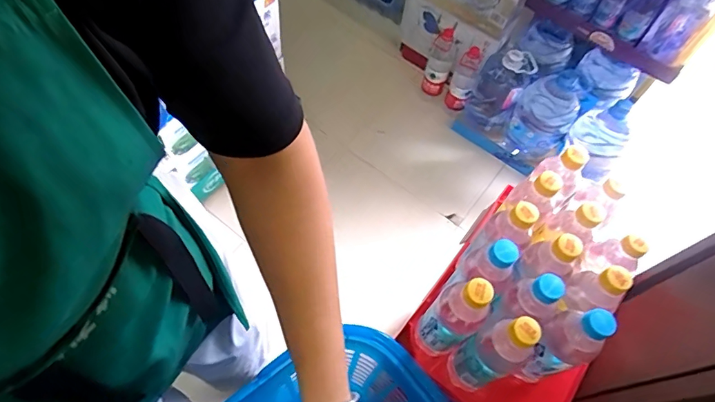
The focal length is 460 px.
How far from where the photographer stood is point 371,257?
65.94 inches

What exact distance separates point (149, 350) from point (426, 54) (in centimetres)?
149.2

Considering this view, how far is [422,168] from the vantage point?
165.3 centimetres

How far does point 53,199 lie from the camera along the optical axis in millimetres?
227

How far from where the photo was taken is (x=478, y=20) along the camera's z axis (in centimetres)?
150.5

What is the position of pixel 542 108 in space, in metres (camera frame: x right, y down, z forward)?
(0.625, -0.313, 1.543)

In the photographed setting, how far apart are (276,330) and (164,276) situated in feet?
2.353

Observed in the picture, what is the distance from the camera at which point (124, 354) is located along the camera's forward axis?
18.92 inches

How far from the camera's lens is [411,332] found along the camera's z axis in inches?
26.13

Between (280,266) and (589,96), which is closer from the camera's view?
(280,266)

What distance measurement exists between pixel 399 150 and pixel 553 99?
0.540 metres

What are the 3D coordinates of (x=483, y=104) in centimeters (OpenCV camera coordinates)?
(44.0, -33.6, 159.9)

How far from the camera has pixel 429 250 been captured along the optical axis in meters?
1.595

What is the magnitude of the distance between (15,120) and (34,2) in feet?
0.171

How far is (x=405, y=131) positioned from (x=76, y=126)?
1.534 meters

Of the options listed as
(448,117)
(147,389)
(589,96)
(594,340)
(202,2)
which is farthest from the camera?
(448,117)

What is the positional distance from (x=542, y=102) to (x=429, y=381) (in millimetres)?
1211

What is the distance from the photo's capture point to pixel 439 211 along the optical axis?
1571 millimetres

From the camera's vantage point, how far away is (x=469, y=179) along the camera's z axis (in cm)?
159.4

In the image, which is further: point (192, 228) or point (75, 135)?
point (192, 228)

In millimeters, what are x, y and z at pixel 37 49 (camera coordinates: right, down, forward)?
(-141, -67, 202)

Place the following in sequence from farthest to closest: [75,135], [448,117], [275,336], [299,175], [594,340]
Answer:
[448,117], [275,336], [594,340], [299,175], [75,135]

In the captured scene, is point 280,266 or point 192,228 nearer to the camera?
point 280,266
